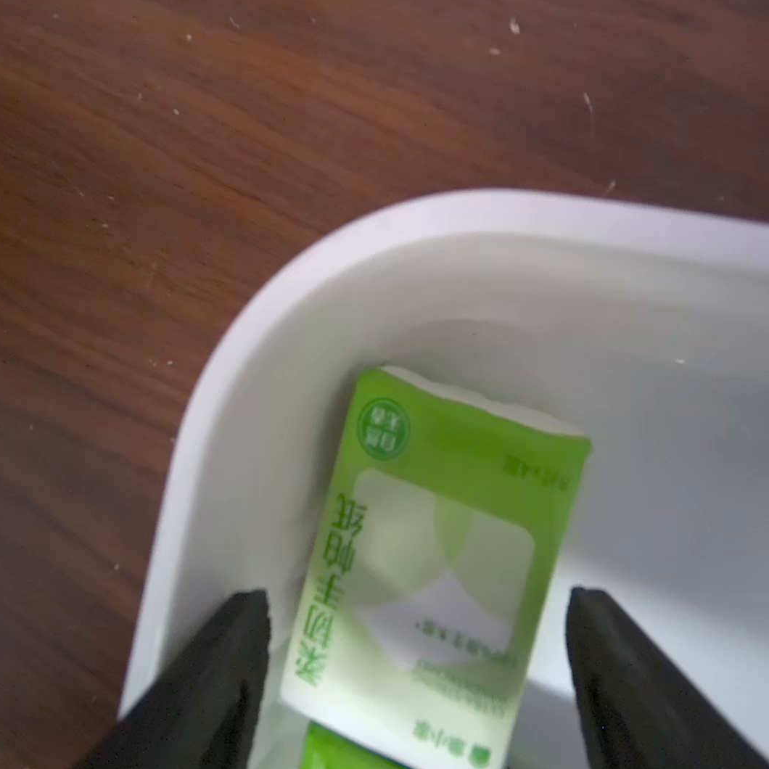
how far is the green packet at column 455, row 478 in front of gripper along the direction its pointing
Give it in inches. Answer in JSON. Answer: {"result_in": 0.7}
